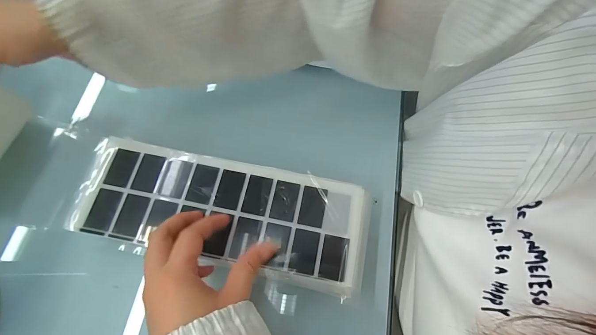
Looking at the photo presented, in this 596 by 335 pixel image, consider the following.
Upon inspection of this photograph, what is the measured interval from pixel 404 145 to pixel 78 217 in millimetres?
356

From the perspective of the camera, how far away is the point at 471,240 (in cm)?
23.9

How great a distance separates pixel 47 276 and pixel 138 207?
230 millimetres

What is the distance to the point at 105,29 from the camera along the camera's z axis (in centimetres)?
24.8

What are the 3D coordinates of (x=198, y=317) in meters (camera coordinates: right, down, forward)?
(-0.064, 0.097, 0.194)

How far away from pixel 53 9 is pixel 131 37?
0.174ft

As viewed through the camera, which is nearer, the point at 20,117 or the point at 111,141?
the point at 111,141

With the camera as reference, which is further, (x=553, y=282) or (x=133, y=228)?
(x=133, y=228)

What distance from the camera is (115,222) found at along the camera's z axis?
11.51 inches

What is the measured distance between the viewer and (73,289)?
450 mm

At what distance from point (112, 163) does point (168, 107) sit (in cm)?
9.7

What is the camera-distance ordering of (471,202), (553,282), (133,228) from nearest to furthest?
(553,282) → (471,202) → (133,228)

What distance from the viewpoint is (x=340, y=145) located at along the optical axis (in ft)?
1.293

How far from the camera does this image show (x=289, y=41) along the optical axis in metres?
0.282

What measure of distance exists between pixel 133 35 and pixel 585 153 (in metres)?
0.329

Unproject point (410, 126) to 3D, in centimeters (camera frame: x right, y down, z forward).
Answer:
(13.6, -5.0, 36.5)

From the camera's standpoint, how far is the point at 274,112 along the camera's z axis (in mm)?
381

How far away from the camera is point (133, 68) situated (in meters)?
0.278

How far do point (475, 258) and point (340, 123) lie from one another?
0.215 meters

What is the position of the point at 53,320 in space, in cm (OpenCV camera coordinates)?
(-33.4, 20.8, 41.0)

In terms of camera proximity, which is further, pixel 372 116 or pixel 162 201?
pixel 372 116

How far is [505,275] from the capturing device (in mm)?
210

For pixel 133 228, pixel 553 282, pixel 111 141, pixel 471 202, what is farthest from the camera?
pixel 111 141
